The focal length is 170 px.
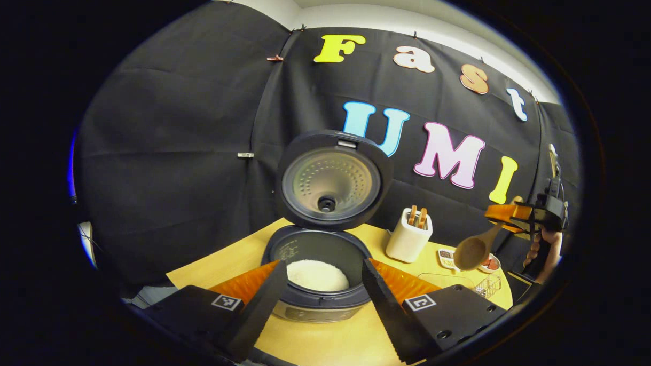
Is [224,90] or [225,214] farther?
[225,214]

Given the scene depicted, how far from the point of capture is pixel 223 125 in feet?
2.34

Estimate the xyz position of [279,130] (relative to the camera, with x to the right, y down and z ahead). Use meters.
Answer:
(-0.267, -0.343, 0.923)

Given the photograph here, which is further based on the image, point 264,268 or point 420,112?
point 420,112

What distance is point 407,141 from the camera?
2.271ft

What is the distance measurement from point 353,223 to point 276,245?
7.42 inches

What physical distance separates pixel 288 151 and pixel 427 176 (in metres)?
0.65

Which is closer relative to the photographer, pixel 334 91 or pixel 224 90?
pixel 224 90

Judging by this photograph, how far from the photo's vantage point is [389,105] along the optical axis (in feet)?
2.32

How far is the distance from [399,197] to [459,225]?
378mm

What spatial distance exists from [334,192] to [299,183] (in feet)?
0.26

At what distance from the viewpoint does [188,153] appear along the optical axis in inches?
22.60

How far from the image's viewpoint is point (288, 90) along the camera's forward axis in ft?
2.83

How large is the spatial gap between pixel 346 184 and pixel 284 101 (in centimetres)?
82.7

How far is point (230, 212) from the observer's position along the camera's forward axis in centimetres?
89.0

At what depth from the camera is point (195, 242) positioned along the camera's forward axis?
0.66 metres

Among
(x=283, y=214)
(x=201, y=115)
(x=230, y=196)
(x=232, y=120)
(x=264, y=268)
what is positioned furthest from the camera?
(x=230, y=196)

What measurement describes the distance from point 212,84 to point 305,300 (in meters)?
0.97

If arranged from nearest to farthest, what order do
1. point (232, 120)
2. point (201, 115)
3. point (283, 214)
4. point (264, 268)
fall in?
point (264, 268) → point (283, 214) → point (201, 115) → point (232, 120)

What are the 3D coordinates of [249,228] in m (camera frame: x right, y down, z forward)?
(-0.504, 0.343, 1.017)

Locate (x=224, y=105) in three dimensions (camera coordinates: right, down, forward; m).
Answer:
(-0.516, -0.449, 0.671)

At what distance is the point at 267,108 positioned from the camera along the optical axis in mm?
898

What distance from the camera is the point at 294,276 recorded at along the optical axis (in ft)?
1.11
